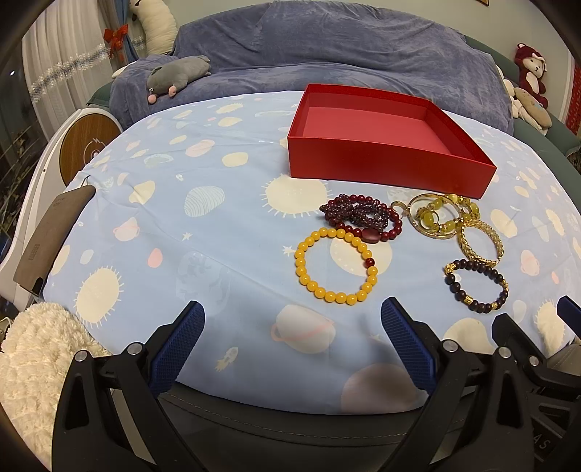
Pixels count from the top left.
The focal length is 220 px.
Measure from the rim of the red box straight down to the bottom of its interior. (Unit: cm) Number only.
4.6
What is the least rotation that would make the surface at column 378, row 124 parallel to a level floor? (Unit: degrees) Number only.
1
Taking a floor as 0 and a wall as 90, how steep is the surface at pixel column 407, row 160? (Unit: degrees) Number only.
88
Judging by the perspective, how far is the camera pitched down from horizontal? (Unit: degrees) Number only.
51
